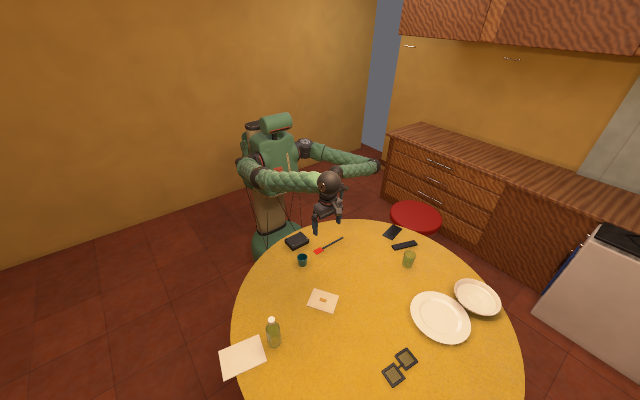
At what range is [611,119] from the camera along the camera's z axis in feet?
6.572

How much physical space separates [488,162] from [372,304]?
72.00 inches

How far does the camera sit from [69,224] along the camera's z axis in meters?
2.540

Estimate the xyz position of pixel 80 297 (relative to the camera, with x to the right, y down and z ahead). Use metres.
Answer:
(-1.933, 0.787, 2.182)

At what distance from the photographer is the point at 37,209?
234.2 centimetres

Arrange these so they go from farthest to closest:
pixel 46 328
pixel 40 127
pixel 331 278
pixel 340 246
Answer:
pixel 40 127 → pixel 46 328 → pixel 340 246 → pixel 331 278

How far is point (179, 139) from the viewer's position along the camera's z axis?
9.152 ft

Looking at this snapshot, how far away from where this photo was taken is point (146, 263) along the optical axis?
248.3 cm

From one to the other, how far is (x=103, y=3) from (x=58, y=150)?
1.215 m

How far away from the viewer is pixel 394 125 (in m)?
3.611

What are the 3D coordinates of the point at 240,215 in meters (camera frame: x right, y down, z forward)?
(-0.907, 0.177, 3.084)

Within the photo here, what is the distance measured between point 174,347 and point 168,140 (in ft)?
6.257

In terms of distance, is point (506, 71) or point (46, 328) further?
point (506, 71)

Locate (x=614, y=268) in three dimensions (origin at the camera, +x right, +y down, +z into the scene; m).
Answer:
(1.778, 0.414, 1.633)

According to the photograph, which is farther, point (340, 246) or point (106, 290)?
point (106, 290)

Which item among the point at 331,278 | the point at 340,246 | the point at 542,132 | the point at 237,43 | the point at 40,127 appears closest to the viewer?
the point at 331,278

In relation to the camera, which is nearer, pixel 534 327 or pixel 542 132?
pixel 534 327

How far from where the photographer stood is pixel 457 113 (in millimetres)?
2908

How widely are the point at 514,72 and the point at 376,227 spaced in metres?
1.953

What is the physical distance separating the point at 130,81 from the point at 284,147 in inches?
62.20

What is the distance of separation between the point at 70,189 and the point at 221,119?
4.917 ft

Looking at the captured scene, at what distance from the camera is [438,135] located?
114.67 inches

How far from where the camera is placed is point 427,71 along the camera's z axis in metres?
3.010
